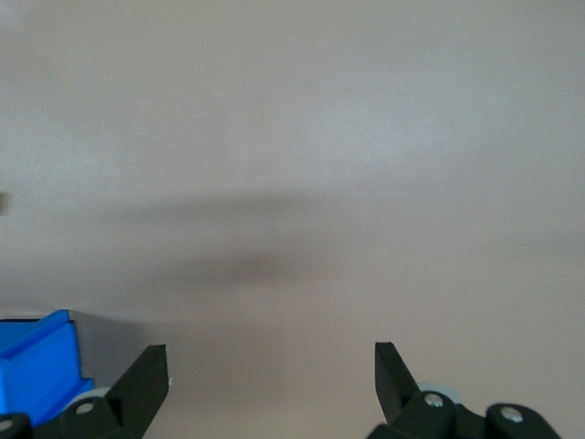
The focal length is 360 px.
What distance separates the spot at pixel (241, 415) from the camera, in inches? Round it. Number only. 22
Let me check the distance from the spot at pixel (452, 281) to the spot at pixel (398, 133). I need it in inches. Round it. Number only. 9
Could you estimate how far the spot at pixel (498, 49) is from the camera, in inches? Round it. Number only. 18
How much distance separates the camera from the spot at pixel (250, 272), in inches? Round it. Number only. 20
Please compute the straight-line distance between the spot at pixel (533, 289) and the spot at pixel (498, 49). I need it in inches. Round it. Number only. 13
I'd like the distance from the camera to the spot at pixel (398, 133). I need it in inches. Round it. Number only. 19
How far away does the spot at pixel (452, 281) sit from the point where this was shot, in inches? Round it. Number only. 20
